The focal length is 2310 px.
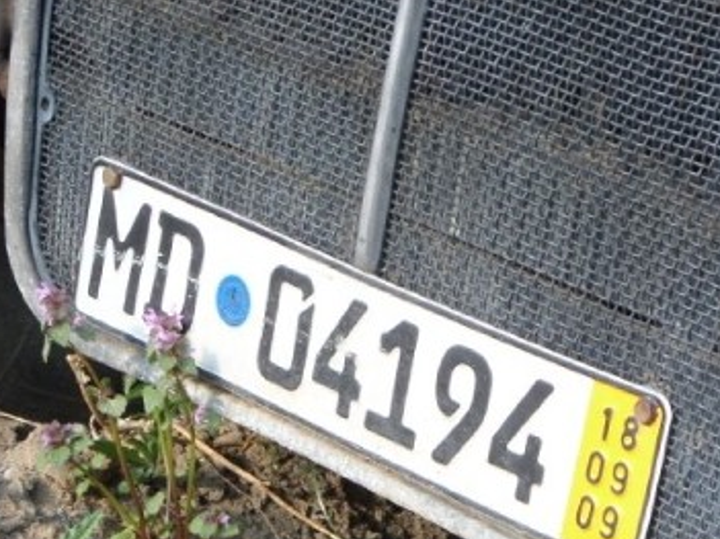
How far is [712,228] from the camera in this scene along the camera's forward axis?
2.24 m

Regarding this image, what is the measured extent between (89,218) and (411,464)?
1.90 ft

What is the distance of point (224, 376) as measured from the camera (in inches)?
107

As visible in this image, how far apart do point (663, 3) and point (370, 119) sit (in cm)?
43

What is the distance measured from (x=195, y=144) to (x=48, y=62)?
0.26 metres

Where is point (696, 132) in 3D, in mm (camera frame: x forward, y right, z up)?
(2219, 324, 133)

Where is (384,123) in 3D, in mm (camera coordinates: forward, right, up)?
(2508, 27, 158)

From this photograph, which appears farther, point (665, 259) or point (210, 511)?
point (210, 511)

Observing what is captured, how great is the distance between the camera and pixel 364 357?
8.41 feet

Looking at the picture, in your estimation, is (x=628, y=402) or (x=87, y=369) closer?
(x=628, y=402)

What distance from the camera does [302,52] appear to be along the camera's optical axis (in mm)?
2574

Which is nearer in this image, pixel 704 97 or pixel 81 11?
pixel 704 97

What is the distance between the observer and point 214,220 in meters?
2.71

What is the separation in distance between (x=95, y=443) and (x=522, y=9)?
96 centimetres

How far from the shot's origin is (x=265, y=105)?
8.63 ft

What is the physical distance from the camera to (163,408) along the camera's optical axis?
275cm

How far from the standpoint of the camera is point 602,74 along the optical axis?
2286mm

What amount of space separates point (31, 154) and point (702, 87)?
1.02 meters

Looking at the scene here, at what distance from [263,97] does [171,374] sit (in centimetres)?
34

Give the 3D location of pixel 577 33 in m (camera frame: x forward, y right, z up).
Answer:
(2.29, 0.22, 0.23)

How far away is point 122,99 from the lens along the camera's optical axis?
2.80 metres
